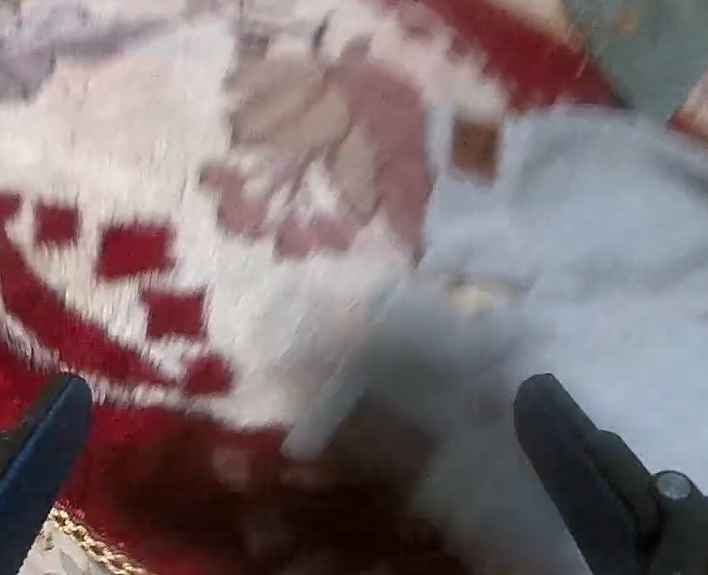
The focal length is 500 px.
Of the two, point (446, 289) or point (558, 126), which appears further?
point (558, 126)

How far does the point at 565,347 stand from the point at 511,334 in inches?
1.28

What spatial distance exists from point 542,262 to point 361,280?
114 mm

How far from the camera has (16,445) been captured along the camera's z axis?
74 millimetres

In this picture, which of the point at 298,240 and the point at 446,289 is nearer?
the point at 298,240

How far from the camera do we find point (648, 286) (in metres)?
0.269

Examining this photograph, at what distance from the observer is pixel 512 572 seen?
18.6cm

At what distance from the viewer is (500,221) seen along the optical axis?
0.278m

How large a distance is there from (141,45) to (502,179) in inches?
8.85

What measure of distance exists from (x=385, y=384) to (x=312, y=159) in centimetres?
10.8

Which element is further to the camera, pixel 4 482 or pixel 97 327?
pixel 97 327

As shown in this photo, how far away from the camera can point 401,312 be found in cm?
23.1

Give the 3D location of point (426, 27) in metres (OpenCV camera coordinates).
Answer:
(0.058, -0.191, 0.336)

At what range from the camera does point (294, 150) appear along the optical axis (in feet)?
0.747

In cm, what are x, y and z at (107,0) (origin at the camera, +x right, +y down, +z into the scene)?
(-17.2, -20.1, 28.1)

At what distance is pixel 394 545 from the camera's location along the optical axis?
0.604 ft

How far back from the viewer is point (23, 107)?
0.649 feet

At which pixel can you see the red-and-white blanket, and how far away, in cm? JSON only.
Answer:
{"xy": [113, 140], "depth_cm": 19.8}
